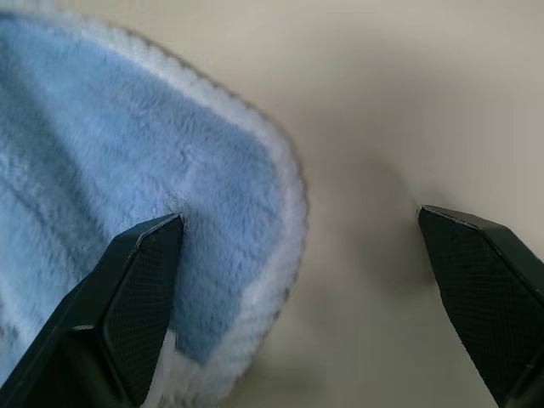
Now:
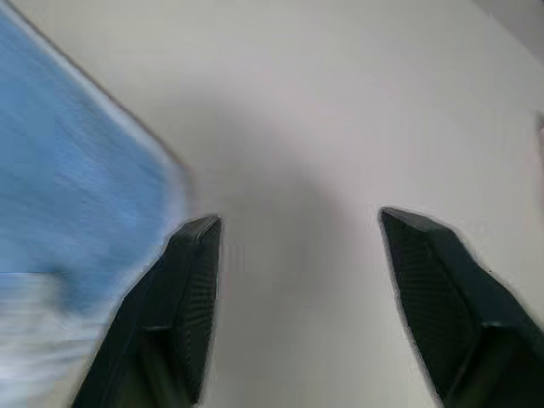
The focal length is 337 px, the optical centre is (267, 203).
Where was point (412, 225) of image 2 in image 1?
on the gripper
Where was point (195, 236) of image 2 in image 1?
on the gripper
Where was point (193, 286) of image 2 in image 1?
on the gripper
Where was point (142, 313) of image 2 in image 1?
on the gripper
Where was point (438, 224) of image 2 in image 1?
on the gripper
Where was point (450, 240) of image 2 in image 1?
on the gripper
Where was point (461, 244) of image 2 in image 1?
on the gripper
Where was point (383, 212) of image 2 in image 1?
on the gripper
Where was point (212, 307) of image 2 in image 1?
on the gripper
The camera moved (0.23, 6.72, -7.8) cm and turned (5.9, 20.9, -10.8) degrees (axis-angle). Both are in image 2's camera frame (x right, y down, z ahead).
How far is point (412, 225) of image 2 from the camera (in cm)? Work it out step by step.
In image 1: it moves with the camera, so can't triangulate
Estimated depth ≈ 8.1 cm
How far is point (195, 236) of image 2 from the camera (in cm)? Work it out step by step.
In image 1: it moves with the camera, so can't triangulate
Estimated depth ≈ 7.7 cm
